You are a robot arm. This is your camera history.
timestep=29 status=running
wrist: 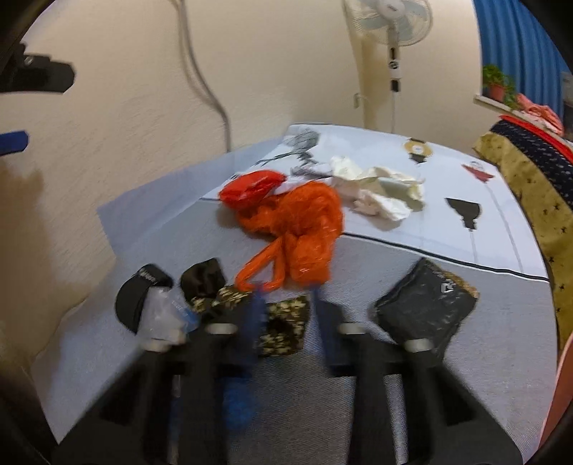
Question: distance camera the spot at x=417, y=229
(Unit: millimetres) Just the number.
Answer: 203

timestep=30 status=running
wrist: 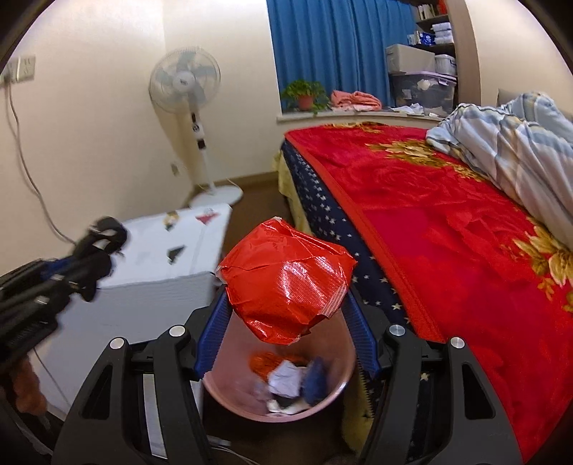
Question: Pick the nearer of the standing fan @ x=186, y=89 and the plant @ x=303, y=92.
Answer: standing fan

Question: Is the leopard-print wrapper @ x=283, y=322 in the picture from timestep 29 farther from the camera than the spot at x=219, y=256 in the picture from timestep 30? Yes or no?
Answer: no

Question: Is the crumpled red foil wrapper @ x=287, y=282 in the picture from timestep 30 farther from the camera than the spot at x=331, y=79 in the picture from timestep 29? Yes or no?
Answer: no

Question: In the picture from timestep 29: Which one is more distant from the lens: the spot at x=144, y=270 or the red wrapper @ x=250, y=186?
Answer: red wrapper @ x=250, y=186

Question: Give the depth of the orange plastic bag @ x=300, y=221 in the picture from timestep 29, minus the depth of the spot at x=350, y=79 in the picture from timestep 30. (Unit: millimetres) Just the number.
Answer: -1604

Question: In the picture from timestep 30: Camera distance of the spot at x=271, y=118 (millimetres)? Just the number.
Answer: 1452

